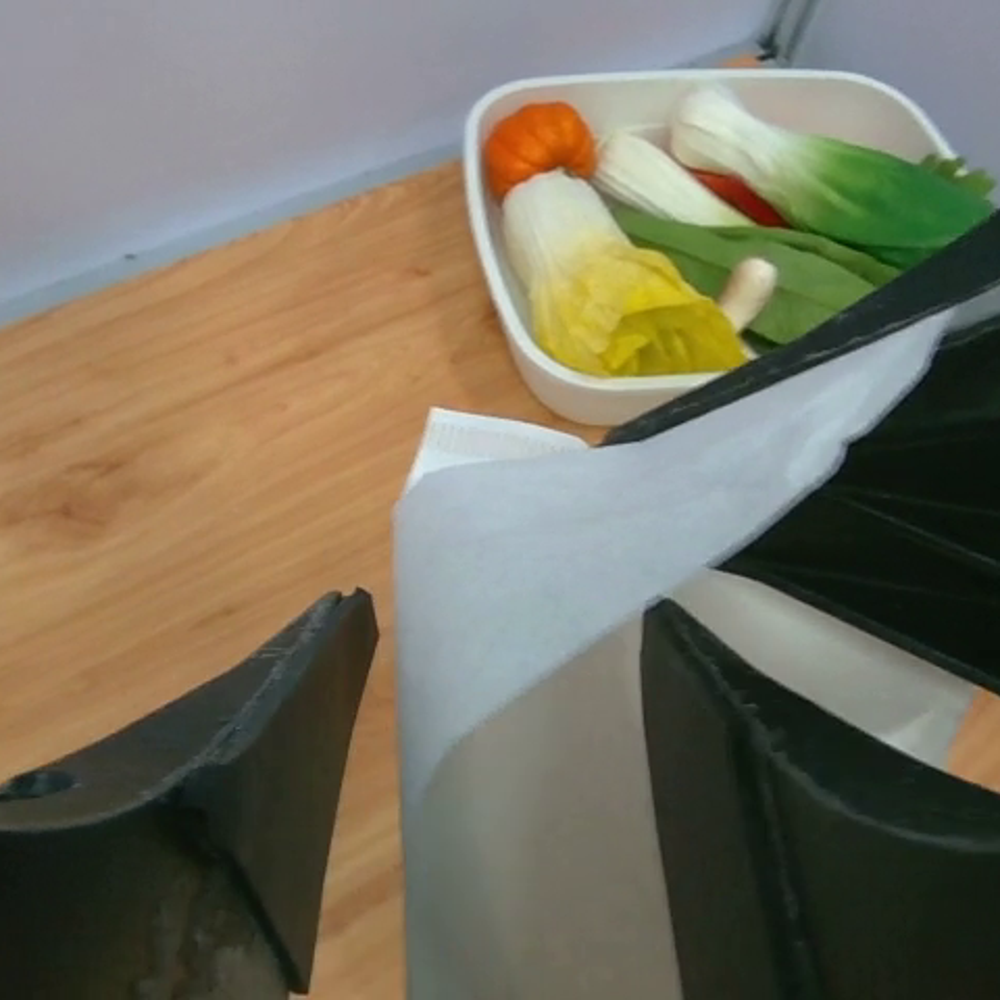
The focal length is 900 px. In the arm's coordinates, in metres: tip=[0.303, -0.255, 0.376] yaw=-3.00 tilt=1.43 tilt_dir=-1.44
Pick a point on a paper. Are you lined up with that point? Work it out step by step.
Paper: pixel (546, 540)
Spot straight below the gripper: (443, 900)
Gap right in the image ~ 0.005 m
Gap up in the image ~ -0.003 m
Image right, in the arm's axes = (cos(yaw), sin(yaw)) = (cos(-3.00), sin(-3.00)) = (-0.990, -0.141)
Image up, in the arm's axes = (-sin(yaw), cos(yaw)) = (0.141, -0.990)
Move = gap right * image right + gap up * image up = 0.005 * (-0.990, -0.141) + (-0.003) * (0.141, -0.990) = (-0.005, 0.002) m
New position = tip + move = (0.303, -0.255) + (-0.005, 0.002) = (0.298, -0.253) m
Distance to move = sqrt((-0.005)**2 + 0.002**2) = 0.005 m
Lined up (within 0.02 m)? 0.005 < 0.02, so yes
